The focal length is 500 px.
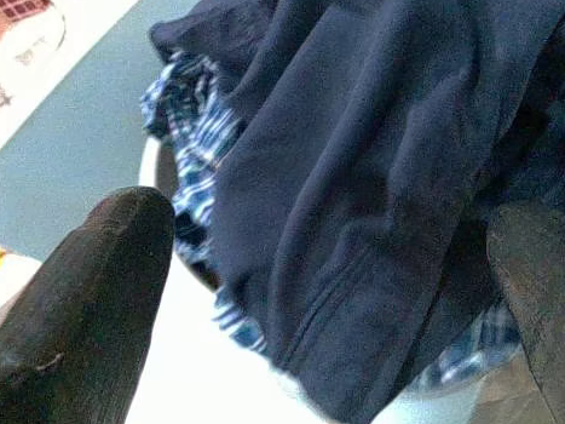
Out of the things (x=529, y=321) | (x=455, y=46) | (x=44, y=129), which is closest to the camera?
(x=529, y=321)

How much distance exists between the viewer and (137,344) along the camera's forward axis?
8.4cm

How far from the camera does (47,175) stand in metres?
0.370

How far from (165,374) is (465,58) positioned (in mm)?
875

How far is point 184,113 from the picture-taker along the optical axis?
0.985 ft

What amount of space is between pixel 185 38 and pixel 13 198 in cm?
19.1

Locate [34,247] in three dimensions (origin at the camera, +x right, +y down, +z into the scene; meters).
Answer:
(-0.188, 0.027, 0.375)

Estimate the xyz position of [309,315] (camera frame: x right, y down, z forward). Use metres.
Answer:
(0.011, 0.043, 0.206)

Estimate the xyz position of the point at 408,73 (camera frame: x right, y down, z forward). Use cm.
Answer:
(4.3, -4.8, 16.3)

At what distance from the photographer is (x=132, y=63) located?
1.315 feet

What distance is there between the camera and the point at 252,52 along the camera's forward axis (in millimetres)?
233

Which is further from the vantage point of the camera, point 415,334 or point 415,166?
point 415,334

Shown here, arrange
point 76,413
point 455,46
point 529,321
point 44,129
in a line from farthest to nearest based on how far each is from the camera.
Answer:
point 44,129, point 455,46, point 529,321, point 76,413

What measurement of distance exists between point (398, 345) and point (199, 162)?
16.5cm

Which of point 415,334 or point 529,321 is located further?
point 415,334

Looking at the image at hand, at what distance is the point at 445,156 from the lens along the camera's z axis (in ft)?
0.539

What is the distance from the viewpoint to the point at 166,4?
410 mm

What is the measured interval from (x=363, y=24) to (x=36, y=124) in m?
0.276

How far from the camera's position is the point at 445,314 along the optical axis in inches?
8.48

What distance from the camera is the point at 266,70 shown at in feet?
0.703

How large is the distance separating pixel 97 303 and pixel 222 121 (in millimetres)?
193

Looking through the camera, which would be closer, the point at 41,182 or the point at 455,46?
the point at 455,46

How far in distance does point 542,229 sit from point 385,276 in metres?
0.113
